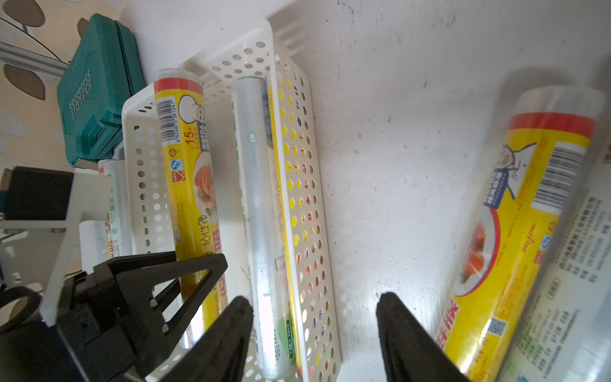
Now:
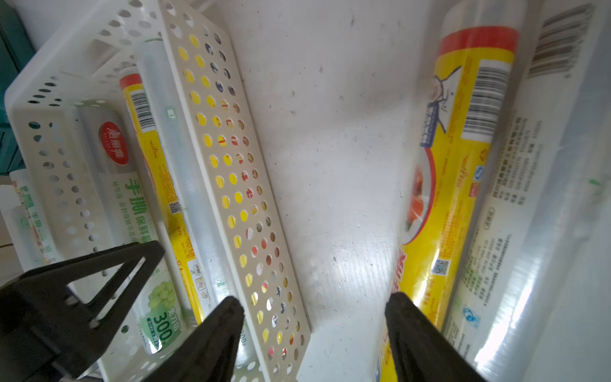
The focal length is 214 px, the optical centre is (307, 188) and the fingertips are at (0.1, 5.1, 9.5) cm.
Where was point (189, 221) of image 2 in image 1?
[249, 231]
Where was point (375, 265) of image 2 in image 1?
[418, 310]
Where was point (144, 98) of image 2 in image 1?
[229, 120]
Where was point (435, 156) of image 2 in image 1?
[501, 218]
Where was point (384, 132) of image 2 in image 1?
[444, 184]
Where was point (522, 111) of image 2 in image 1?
[596, 192]
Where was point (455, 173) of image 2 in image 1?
[521, 238]
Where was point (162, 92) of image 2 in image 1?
[248, 119]
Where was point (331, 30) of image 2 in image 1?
[404, 89]
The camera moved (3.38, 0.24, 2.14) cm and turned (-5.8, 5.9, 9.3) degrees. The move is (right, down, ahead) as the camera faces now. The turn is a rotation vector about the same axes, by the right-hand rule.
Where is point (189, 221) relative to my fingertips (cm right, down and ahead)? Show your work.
Same point in image 1: (249, 231)
Lens distortion: small
Without the rotation = (249, 231) rotated by (5.8, -5.9, -9.3) degrees = (232, 221)
Shift in x = 232 - 189 = 43 px
Pixels from centre = 232 - 307 = -75 px
Depth = (focal length × move right - pixels from centre × move ahead) / shift = (214 × 3.38 - (-75) × 2.14) / 43 = (723.32 - (-160.5)) / 43 = 883.82 / 43 = 20.6 cm
Right of the camera ≈ -11.4 cm
Down from the camera ≈ 3.0 cm
Offset = (right, down, depth) - fingertips = (-11.4, 3.0, 20.6) - (0.1, 5.1, 9.5) = (-11.5, -2.1, 11.1) cm
Between the fingers? no
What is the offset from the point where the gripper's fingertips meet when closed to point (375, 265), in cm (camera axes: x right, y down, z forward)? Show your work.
Same point in image 1: (418, 310)
Lens distortion: small
Without the rotation = (418, 310) rotated by (5.8, -5.9, -9.3) degrees = (402, 262)
Shift in x = 402 - 375 = 27 px
Pixels from centre = 402 - 307 = 95 px
Depth = (focal length × move right - pixels from centre × move ahead) / shift = (214 × 3.38 - 95 × 2.14) / 27 = (723.32 - 203.3) / 27 = 520.02 / 27 = 19.3 cm
Right of the camera ≈ 6.1 cm
Down from the camera ≈ 6.5 cm
Offset = (right, down, depth) - fingertips = (6.1, 6.5, 19.3) - (0.1, 5.1, 9.5) = (6.0, 1.4, 9.8) cm
Between the fingers? no
